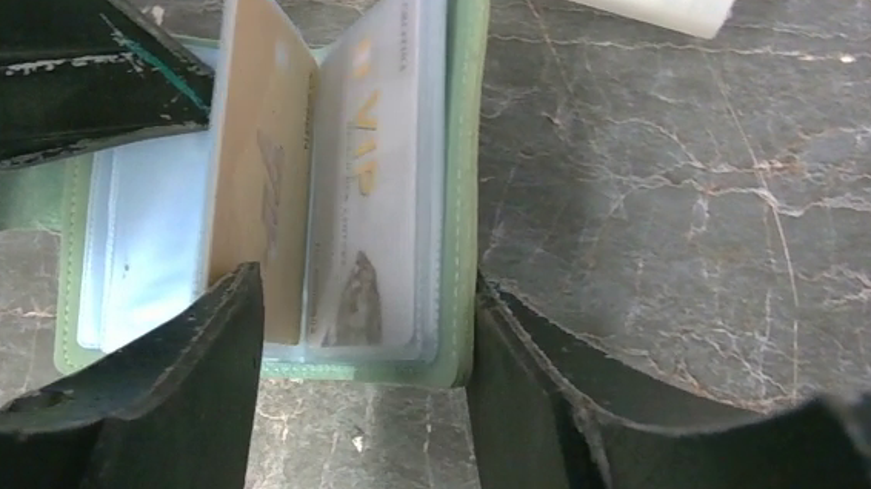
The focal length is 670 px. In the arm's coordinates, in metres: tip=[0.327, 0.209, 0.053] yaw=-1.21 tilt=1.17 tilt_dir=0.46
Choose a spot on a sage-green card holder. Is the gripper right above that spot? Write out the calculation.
Sage-green card holder: pixel (28, 199)
Spot straight below the gripper: (362, 276)
Error right in the image ≈ -0.122 m
Error up in the image ≈ 0.035 m
Image right, in the arm's axes = (cos(yaw), sin(yaw)) = (cos(-1.21), sin(-1.21)) = (0.353, -0.936)
Image up, in the arm's axes = (-sin(yaw), cos(yaw)) = (0.936, 0.353)
Move = error right × image right + error up × image up = -0.122 × (0.353, -0.936) + 0.035 × (0.936, 0.353) = (-0.010, 0.127) m
New position = tip + move = (0.327, 0.209) + (-0.010, 0.127) = (0.317, 0.336) m
Length of the move = √((-0.010)² + 0.127²) = 0.127 m
Lined up (within 0.02 m)? 0.127 ≥ 0.02, so no
